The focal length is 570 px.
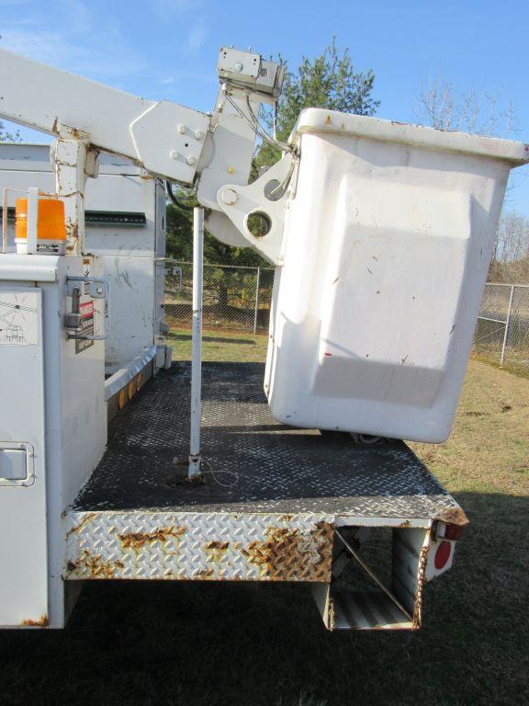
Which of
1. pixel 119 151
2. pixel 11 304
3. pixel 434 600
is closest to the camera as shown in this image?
pixel 11 304

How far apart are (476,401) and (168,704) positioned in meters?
7.67

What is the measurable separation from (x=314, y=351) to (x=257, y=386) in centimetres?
175

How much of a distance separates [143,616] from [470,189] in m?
2.62

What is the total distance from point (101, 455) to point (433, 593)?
2126mm

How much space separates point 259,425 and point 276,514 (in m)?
1.25

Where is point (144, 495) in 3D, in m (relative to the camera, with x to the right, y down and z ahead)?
(-0.46, 0.55, 2.22)

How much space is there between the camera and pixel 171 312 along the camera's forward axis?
17969 millimetres

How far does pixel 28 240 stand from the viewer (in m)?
2.03

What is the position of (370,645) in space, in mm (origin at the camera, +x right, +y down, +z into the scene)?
(534, 1472, 2889)

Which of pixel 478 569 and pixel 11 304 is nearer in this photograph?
pixel 11 304

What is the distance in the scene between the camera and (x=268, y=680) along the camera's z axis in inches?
101

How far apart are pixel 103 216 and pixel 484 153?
10.1ft

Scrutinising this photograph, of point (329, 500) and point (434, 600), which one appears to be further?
point (434, 600)

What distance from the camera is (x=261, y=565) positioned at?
2.02 meters

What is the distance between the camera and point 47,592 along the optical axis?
1934 mm

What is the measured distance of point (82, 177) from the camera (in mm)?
2721

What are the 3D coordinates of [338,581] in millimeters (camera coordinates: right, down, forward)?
(443, 1367, 3438)

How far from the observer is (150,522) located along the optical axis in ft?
6.58

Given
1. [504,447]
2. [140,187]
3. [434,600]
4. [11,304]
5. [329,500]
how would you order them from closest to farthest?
[11,304] → [329,500] → [434,600] → [140,187] → [504,447]

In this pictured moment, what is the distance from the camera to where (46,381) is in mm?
1903

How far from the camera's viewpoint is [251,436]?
309 centimetres

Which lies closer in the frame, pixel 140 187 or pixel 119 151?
pixel 119 151
